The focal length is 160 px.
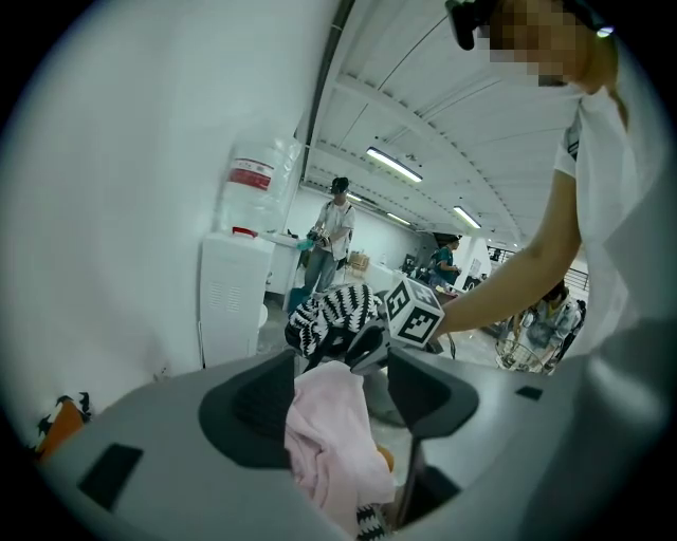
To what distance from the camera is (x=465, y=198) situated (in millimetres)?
2908

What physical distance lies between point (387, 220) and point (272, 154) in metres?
5.54

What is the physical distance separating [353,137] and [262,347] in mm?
3549

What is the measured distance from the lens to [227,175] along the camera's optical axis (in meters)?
0.52

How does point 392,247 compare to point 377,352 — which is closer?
point 377,352

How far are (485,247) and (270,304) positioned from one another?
643.7 centimetres

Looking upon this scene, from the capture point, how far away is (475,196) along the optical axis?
2623 millimetres

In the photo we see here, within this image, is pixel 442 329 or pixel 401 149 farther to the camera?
pixel 401 149

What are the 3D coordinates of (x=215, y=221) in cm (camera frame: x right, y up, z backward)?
(-54.6, 23.1, -58.5)

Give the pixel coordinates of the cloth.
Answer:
(332, 432)

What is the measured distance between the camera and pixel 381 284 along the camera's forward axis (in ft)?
12.99

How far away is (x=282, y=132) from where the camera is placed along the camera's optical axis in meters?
1.07

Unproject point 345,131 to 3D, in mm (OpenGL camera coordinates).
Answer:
(124, 2588, -2335)

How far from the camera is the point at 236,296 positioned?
62.1 cm

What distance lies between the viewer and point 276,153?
54.0 cm

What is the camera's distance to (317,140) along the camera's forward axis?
283.5 centimetres

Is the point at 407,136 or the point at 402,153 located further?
the point at 402,153

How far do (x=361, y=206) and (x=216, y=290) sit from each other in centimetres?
542.7
